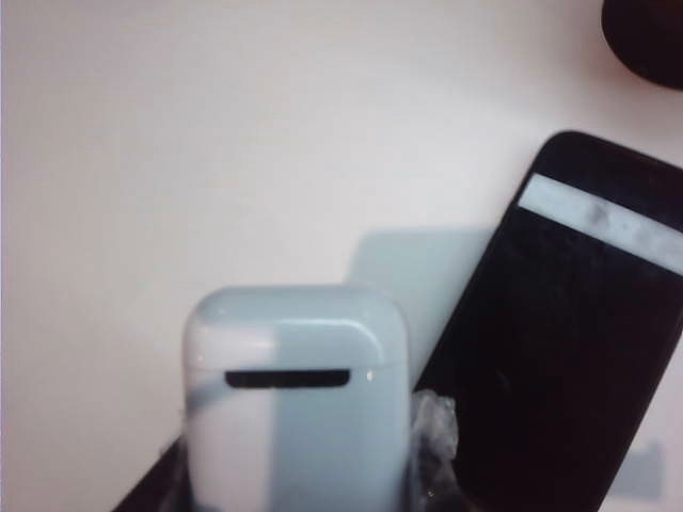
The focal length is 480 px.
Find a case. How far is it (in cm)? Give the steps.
Position in the image: (297, 400)
Edge pixels: (185, 398), (409, 398)
Size in pixels = 409 − 185 = 224 px
Real size ≈ 4.1 cm
Depth = focal length × real size / size in pixels = 480 × 4.1 / 224 = 8.8 cm
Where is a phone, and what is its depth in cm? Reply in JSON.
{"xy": [566, 341], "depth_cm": 19.7}
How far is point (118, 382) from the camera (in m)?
0.25
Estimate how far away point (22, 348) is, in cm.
27.1
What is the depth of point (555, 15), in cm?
24.8
